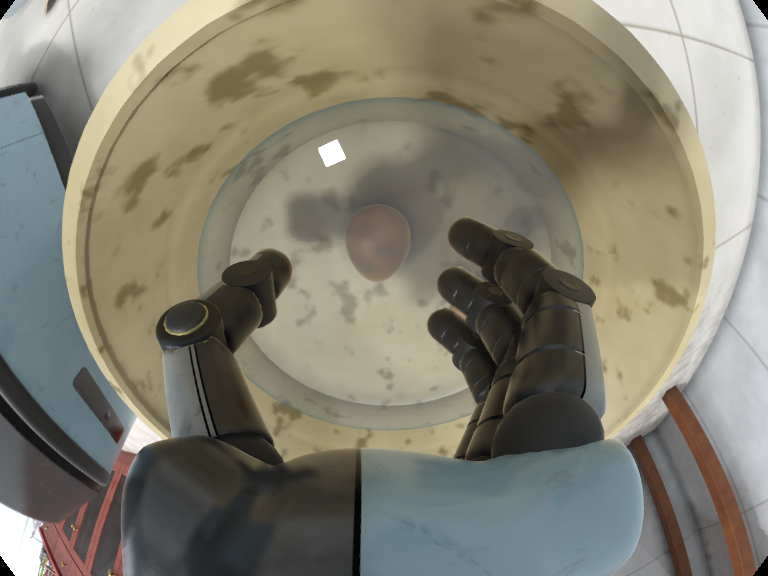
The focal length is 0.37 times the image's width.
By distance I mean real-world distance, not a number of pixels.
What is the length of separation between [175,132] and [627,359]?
0.28 meters

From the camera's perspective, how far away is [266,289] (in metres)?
0.12

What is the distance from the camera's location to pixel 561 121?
0.09 metres

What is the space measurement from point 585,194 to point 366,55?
133 mm

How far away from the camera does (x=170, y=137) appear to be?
0.239 ft

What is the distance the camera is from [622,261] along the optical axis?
0.13m

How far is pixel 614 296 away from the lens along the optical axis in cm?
15.0

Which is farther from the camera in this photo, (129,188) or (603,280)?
(603,280)

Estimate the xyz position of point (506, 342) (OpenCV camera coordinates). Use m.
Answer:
(0.052, 0.023, 0.111)

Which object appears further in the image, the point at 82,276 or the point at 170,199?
the point at 170,199

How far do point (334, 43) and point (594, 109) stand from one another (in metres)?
0.09

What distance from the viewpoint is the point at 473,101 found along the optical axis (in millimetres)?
107

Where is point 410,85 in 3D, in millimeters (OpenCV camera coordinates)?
(12, -89, 101)

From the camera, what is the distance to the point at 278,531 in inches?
0.77

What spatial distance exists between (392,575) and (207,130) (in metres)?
0.14

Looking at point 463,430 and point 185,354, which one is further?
point 463,430

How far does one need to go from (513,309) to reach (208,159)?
16.4 cm

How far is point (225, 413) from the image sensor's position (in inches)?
2.45

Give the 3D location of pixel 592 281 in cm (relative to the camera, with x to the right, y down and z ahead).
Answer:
(15.1, -0.5, 16.6)

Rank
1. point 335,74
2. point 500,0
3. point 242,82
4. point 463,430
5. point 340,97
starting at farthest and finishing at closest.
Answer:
point 463,430
point 340,97
point 335,74
point 242,82
point 500,0

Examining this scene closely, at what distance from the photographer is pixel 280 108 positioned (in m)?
0.10

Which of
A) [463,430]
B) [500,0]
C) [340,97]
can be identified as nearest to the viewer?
[500,0]

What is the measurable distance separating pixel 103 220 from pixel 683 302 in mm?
273
